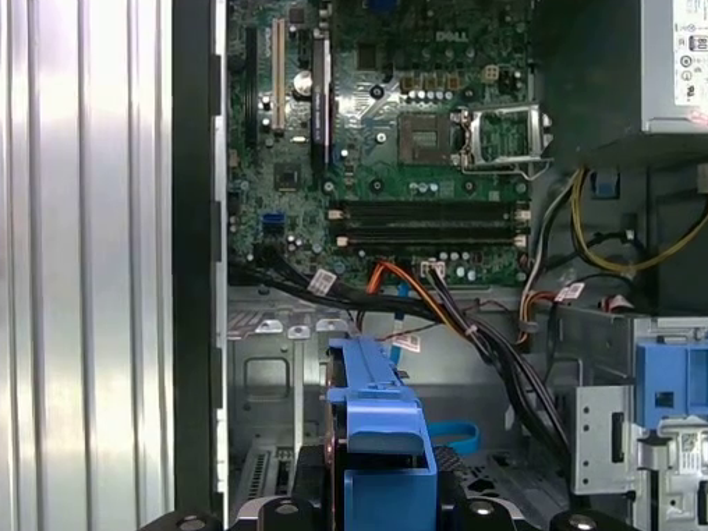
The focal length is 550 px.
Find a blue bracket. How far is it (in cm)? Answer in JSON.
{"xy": [392, 489], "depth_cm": 12.4}
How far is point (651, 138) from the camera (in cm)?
33.0
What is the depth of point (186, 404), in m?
0.282
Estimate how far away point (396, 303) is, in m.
0.392
